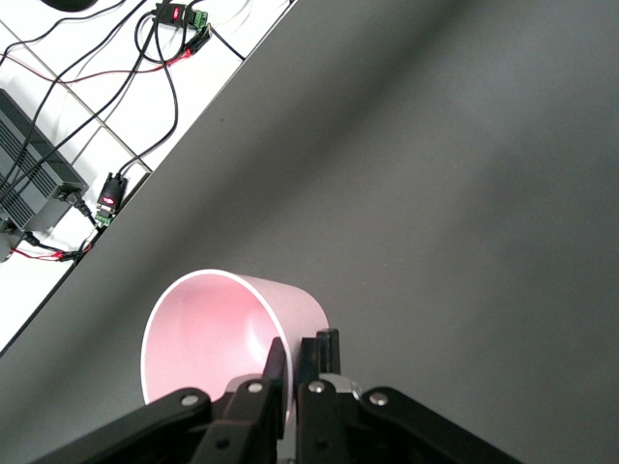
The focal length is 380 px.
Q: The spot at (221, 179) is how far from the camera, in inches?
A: 23.5 inches
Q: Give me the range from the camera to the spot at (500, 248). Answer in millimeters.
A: 527 millimeters
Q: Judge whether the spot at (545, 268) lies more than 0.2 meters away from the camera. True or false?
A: true
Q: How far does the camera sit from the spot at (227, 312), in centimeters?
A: 21.9 centimeters
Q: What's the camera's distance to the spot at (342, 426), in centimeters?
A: 9.4 centimeters
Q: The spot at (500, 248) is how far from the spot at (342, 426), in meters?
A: 0.505 meters
